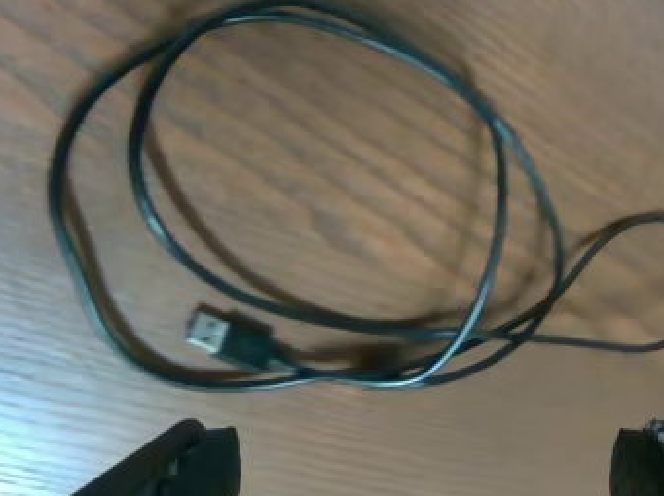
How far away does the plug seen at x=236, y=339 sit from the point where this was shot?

9.7 in

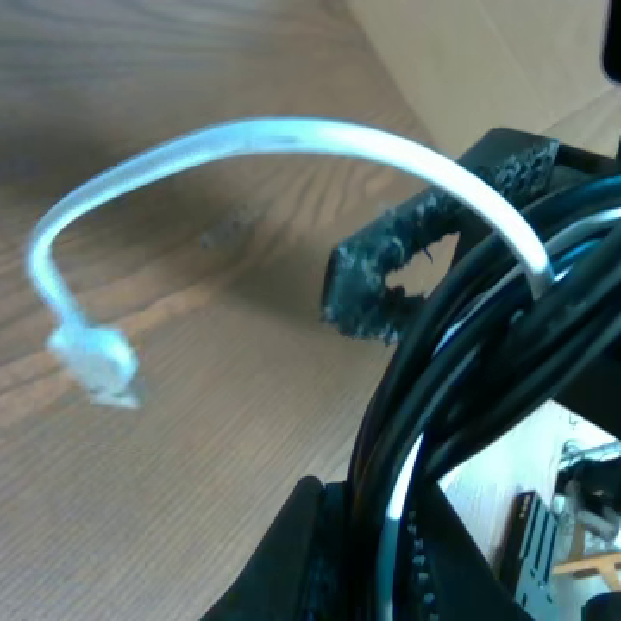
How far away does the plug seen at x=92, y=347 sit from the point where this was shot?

13.1 in

